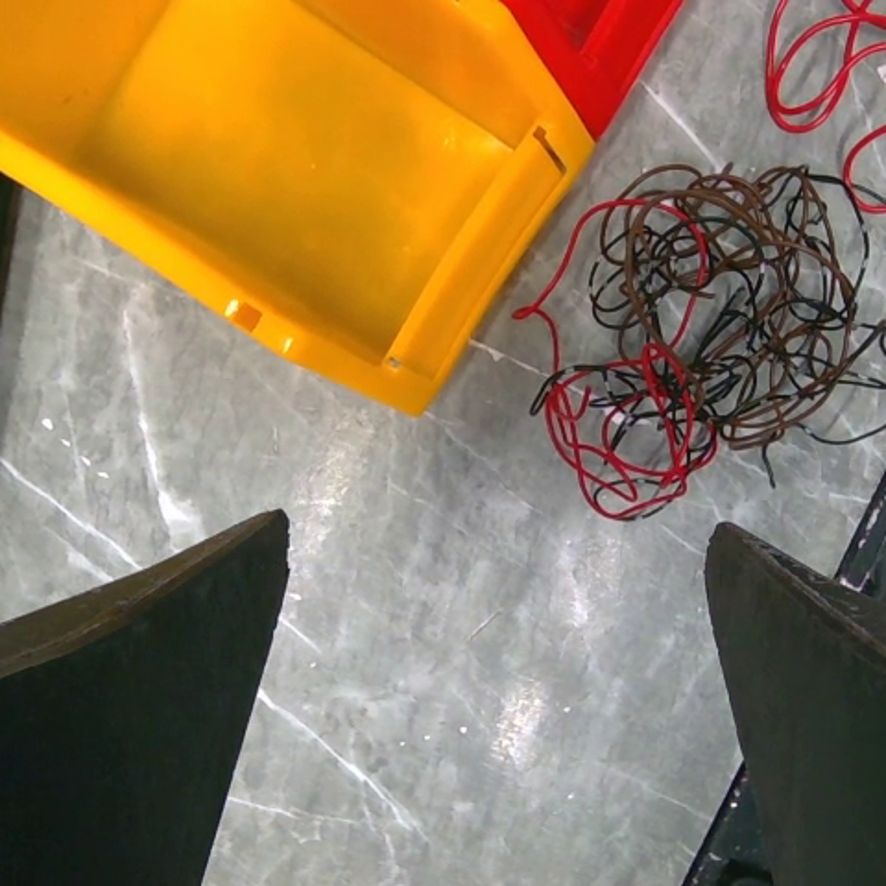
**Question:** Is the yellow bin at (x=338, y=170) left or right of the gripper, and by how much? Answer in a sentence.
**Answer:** Compared with the fingertips, the yellow bin at (x=338, y=170) sits off to the side by 6.9cm left.

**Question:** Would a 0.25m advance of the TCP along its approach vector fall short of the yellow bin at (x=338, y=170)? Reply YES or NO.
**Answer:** NO

